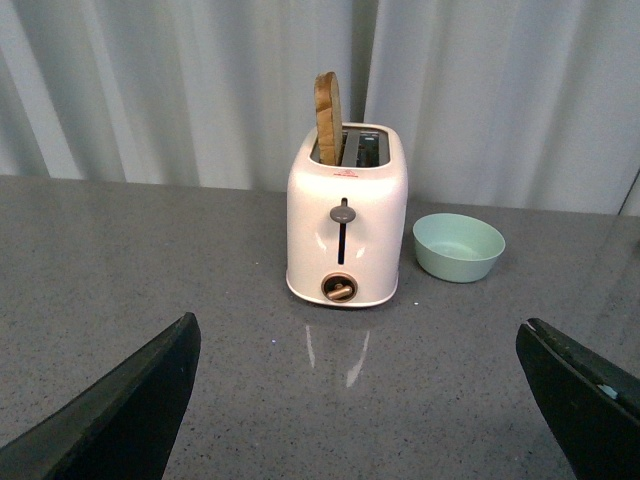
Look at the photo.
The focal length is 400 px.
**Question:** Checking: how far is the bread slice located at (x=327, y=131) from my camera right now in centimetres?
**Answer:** approximately 42.7 cm

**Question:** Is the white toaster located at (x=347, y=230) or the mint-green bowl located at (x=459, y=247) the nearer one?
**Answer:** the white toaster

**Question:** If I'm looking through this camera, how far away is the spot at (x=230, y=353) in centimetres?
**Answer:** approximately 40.4 cm

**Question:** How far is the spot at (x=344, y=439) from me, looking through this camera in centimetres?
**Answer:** approximately 32.6 cm

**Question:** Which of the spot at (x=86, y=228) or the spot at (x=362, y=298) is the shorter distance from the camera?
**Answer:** the spot at (x=362, y=298)

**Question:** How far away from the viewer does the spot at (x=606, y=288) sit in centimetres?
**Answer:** approximately 51.4 cm

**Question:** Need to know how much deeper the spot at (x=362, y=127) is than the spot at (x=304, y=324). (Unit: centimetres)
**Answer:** approximately 10.7 cm

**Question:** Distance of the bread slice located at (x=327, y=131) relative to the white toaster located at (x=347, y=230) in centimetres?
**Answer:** approximately 11.4 cm

